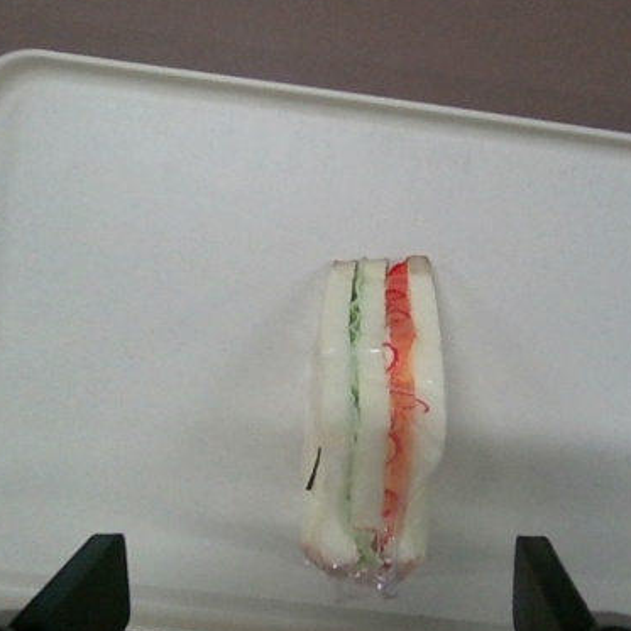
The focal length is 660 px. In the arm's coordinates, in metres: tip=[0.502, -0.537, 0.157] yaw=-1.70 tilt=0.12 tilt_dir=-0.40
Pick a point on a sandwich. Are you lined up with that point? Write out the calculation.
Sandwich: at (374, 418)
Spot straight below the gripper: (335, 459)
Gap right in the image ≈ 0.015 m
Gap up in the image ≈ 0.016 m
Image right, in the arm's axes = (cos(yaw), sin(yaw)) = (cos(-1.70), sin(-1.70)) = (-0.129, -0.992)
Image up, in the arm's axes = (-sin(yaw), cos(yaw)) = (0.992, -0.129)
Move = gap right × image right + gap up × image up = 0.015 × (-0.129, -0.992) + 0.016 × (0.992, -0.129) = (0.014, -0.017) m
New position = tip + move = (0.502, -0.537) + (0.014, -0.017) = (0.516, -0.554) m
Distance to move = √(0.014² + (-0.017)²) = 0.022 m
Lined up (within 0.02 m)? 0.022 ≥ 0.02, so no
